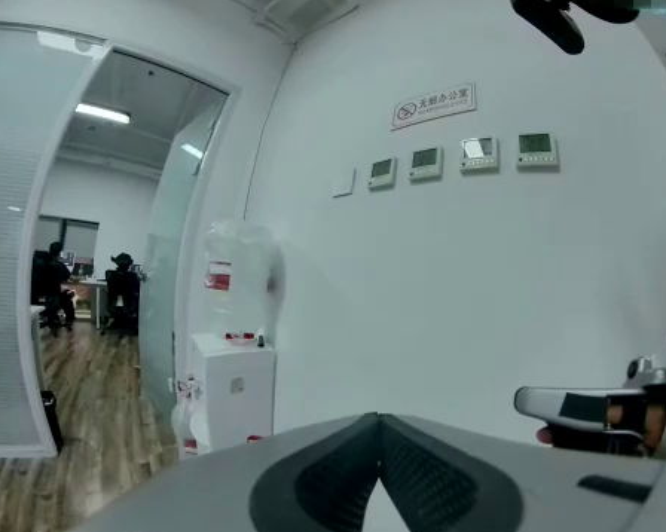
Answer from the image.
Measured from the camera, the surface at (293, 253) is 89 centimetres away.
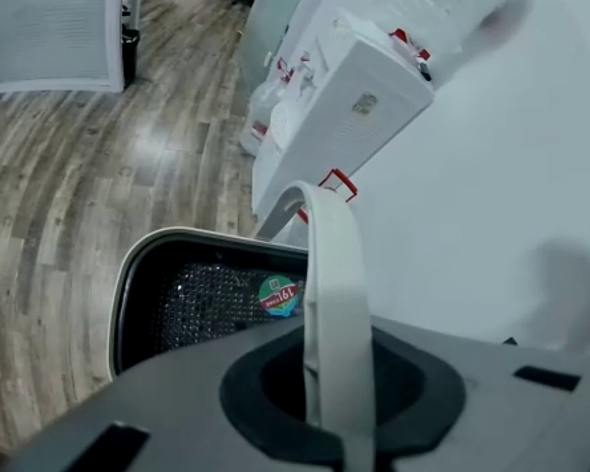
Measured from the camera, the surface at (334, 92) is 39 centimetres away.
